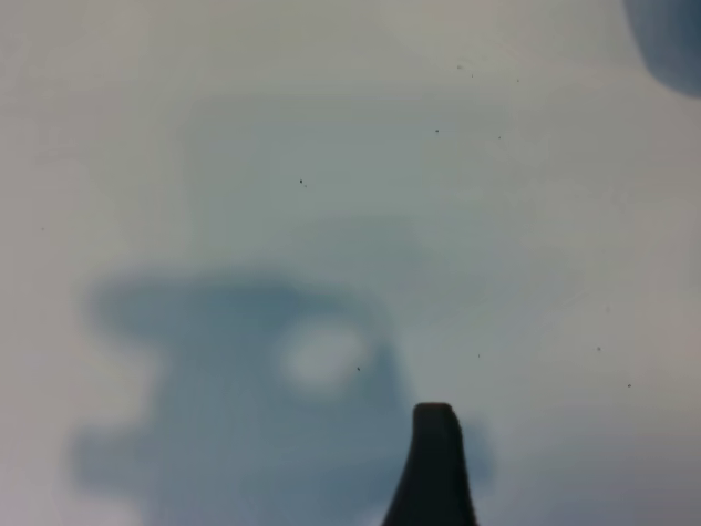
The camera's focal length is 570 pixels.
[request] Ranking point [378, 66] and point [16, 416] by distance from the camera, which comes out farther?
[reply] point [378, 66]
[request] what is distance of point [624, 150] to the camera
I need it in centimeters. Number only.
[reply] 38.8
[request] Between point [655, 140] and point [608, 27], what's the distance in centimeters? Number only.
[reply] 10.1
[request] Give me the range from the camera to point [618, 179]. I need it in centimeters. Number only.
[reply] 38.1
